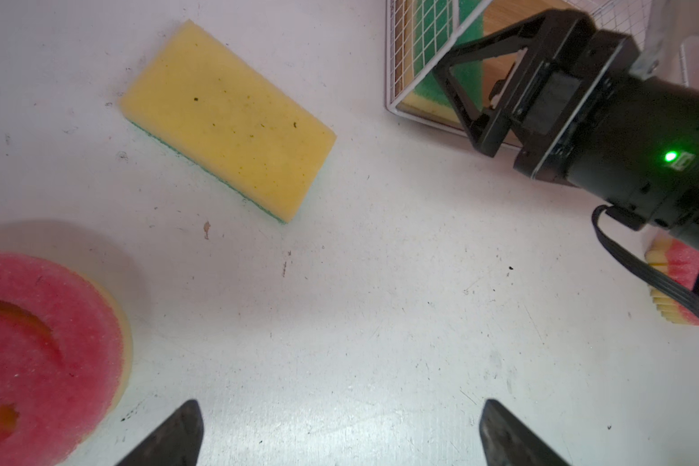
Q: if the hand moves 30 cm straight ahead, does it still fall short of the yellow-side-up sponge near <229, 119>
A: no
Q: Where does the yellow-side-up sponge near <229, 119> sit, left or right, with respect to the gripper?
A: To bring the tool in line with the yellow-side-up sponge near <229, 119>, nudge it left.
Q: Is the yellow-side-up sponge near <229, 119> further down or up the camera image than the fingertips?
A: The yellow-side-up sponge near <229, 119> is further up in the camera image.
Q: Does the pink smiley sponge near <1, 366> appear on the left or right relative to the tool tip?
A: With the gripper as reference, the pink smiley sponge near <1, 366> sits to the left.
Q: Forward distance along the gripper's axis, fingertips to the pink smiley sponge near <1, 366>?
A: Looking down the gripper's axis, the fingertips are behind the pink smiley sponge near <1, 366> by 1.2 in.
